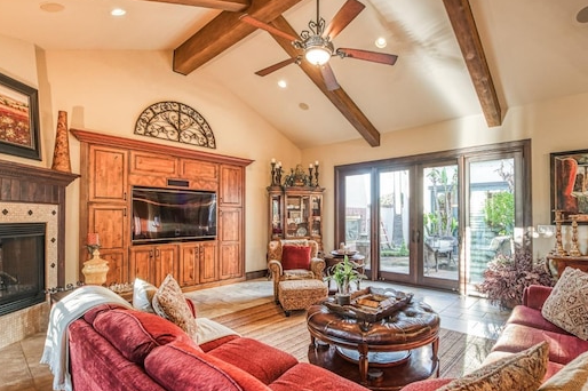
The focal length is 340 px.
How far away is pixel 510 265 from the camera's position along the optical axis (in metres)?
4.56

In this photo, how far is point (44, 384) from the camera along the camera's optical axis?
287cm

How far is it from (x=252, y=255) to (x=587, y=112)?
5966 mm

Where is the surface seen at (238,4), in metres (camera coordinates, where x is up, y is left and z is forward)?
(2.24, 0.64, 4.01)

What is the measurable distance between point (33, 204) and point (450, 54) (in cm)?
536

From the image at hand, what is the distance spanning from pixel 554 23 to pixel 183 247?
19.5ft

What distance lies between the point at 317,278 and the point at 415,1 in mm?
3741

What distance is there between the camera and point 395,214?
21.4 feet

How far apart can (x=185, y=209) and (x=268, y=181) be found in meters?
1.99

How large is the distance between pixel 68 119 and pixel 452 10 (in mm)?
5000

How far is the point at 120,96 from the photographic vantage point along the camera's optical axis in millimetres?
5390

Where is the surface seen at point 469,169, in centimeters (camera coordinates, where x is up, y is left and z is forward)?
(43, -293, 553)

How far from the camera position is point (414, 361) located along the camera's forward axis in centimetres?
274

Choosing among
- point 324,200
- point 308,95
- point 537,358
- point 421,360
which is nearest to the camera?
point 537,358

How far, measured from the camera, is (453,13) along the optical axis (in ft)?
11.6

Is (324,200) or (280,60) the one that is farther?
(324,200)

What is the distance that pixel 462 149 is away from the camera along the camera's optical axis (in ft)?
18.2

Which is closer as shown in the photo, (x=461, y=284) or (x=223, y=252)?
(x=461, y=284)

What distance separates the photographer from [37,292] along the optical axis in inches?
161

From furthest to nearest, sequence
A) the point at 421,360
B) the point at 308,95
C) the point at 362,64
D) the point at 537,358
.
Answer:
1. the point at 308,95
2. the point at 362,64
3. the point at 421,360
4. the point at 537,358

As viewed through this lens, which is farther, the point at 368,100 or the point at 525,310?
the point at 368,100

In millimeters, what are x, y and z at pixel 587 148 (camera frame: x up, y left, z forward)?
(634, -3918, 4346)

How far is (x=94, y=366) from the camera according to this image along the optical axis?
5.41ft
